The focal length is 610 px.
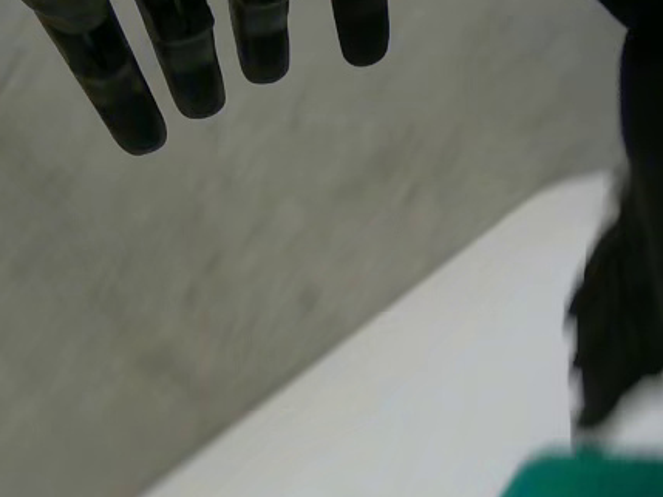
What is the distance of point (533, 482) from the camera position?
0.294m

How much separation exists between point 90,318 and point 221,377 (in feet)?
0.489

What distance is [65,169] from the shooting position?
0.616 meters

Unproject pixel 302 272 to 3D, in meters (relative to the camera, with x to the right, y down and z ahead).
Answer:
(-0.034, 0.030, 0.729)

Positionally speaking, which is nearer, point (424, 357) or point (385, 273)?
point (424, 357)

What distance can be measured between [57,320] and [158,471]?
18.6 centimetres

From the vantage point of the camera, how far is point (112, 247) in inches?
24.82

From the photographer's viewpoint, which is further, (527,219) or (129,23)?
(527,219)

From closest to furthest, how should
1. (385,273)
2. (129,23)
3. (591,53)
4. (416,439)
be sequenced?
(416,439) < (129,23) < (385,273) < (591,53)

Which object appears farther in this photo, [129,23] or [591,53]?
[591,53]

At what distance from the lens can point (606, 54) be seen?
1031mm

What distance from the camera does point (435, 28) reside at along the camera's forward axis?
85.1cm

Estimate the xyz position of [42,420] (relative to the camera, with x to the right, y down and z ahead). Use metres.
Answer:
(-0.274, 0.165, 0.587)

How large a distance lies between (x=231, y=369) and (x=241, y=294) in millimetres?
85

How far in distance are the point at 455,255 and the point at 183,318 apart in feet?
1.261

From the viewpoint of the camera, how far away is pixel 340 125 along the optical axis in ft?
2.519

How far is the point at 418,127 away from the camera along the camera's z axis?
2.712 feet

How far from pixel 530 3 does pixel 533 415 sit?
76.0cm

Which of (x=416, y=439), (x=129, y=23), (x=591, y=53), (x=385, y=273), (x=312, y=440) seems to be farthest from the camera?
(x=591, y=53)

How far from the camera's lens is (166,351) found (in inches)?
25.45

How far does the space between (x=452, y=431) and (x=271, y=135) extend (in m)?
0.424

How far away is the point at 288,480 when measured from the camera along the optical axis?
19.31 inches

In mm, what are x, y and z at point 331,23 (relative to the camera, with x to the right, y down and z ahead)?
(1, -276, 771)
